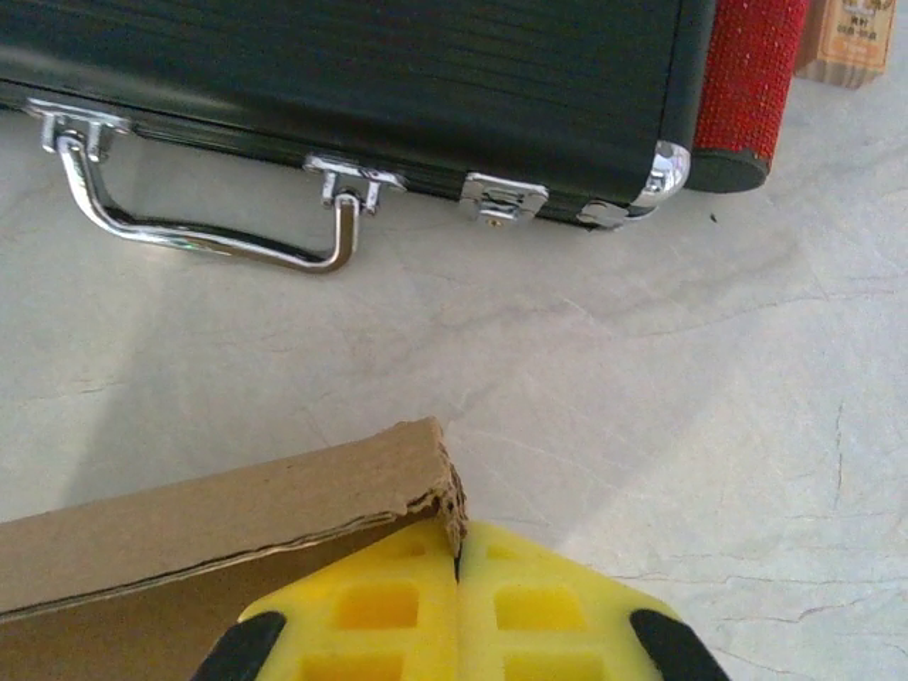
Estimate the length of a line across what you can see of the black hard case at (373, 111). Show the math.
Physical size: about 18.3 cm
Edges: (104, 111), (695, 111)
Size in pixels = 695 - 104 = 591 px
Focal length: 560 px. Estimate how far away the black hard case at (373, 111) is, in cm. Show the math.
Depth = focal length * physical size / size in pixels = 560 * 18.3 / 591 = 17.3 cm
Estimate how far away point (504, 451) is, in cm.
22.1
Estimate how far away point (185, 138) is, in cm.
19.2
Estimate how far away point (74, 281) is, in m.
0.21
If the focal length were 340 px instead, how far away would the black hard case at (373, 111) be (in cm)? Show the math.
Depth = focal length * physical size / size in pixels = 340 * 18.3 / 591 = 10.5 cm
